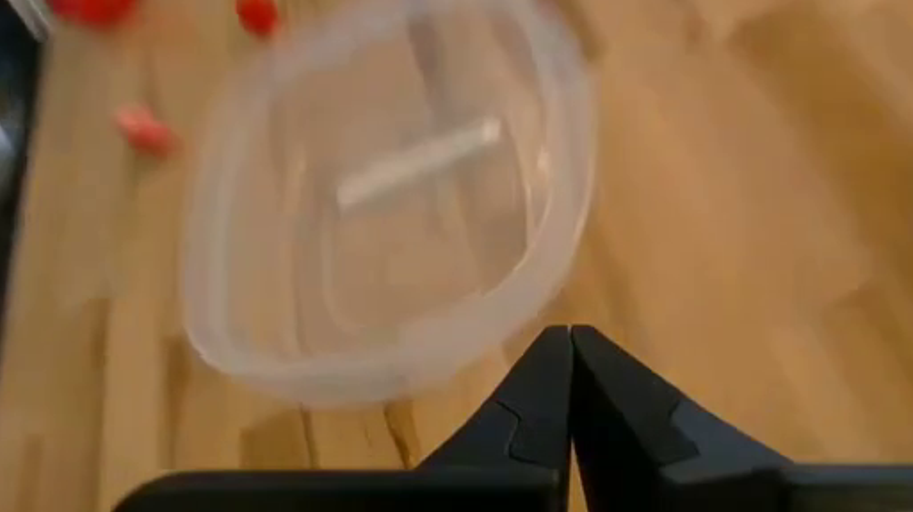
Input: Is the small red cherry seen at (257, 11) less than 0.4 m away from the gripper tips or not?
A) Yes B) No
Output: A) Yes
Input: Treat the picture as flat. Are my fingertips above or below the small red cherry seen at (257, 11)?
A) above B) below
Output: B) below
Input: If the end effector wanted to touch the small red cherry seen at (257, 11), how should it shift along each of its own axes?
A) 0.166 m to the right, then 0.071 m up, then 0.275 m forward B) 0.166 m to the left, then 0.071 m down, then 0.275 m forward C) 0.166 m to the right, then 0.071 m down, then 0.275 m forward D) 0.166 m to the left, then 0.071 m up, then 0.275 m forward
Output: D) 0.166 m to the left, then 0.071 m up, then 0.275 m forward
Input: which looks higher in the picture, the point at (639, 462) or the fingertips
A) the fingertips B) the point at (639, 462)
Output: A) the fingertips
